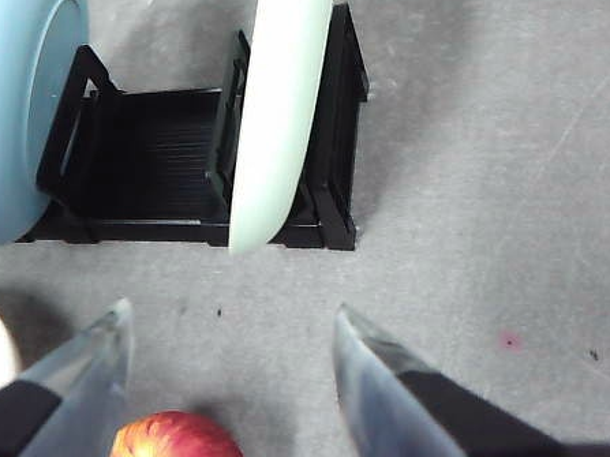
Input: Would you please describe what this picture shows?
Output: An open two-fingered gripper is seen above a grey surface with a black rack, a light blue dish and a pale green dish standing on edge at the rack, a round red and yellow object near the bottom, and part of a white object at the left edge.
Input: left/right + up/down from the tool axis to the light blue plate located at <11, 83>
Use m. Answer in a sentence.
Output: Move the gripper 0.108 meters left and 0.018 meters up.
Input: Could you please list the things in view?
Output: Black rack, pale green dish, light blue dish, red and yellow fruit-like object, white object at the left edge, gripper fingers, grey surface
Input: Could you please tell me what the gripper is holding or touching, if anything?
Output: The gripper does not appear to be holding anything, as its fingers are open and apart.
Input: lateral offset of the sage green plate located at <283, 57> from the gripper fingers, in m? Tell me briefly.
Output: For the sage green plate located at <283, 57>: 0.019 meters right.
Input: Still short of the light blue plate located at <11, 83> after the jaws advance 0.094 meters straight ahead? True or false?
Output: True.
